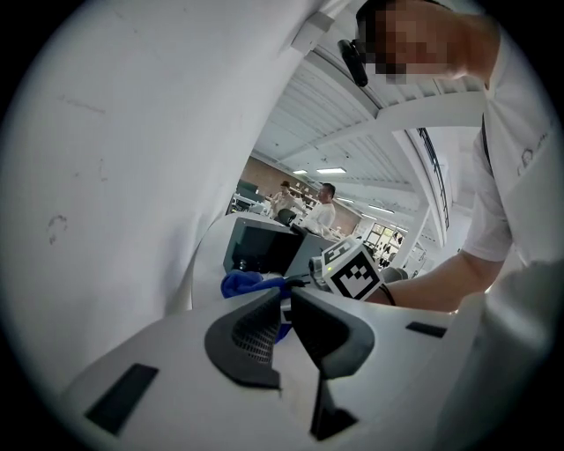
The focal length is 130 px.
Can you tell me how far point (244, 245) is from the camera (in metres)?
0.268

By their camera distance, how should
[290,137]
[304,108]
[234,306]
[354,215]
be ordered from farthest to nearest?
[354,215], [290,137], [304,108], [234,306]

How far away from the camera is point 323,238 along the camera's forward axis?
390 millimetres

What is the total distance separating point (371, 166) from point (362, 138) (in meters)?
1.026

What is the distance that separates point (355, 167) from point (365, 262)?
12.630 feet

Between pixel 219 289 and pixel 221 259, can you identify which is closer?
pixel 219 289

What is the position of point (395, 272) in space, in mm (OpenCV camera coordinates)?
(1679, 732, 1564)

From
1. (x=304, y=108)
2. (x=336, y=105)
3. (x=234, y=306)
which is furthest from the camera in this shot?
(x=304, y=108)

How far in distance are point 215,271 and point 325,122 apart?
281.5 cm

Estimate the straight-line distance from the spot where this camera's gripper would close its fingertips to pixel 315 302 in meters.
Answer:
0.034

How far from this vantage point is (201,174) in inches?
6.06

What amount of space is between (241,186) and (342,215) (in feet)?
11.751

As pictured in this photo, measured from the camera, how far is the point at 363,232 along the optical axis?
4301 mm

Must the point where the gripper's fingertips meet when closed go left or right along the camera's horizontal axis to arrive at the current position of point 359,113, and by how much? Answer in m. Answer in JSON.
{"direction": "right", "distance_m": 1.109}

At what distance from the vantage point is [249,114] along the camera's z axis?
0.277 metres

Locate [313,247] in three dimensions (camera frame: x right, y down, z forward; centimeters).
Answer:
(9.0, 7.2, 38.1)

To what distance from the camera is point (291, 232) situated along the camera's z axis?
0.339 metres

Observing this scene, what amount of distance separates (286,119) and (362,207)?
3.741 m

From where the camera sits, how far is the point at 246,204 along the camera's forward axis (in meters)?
3.701

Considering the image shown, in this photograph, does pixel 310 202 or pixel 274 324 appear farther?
pixel 310 202

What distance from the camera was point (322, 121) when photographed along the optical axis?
6.787ft

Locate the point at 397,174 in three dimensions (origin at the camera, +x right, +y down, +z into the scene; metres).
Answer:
(2.557, -1.094, 2.327)

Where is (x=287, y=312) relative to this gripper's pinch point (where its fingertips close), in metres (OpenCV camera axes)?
(-0.001, 0.066, 0.049)

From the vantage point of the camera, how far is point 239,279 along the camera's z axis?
0.183m

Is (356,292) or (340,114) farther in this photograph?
(340,114)

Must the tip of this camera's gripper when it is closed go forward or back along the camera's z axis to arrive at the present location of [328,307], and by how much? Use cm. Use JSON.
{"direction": "back", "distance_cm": 3.9}

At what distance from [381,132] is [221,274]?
2.228m
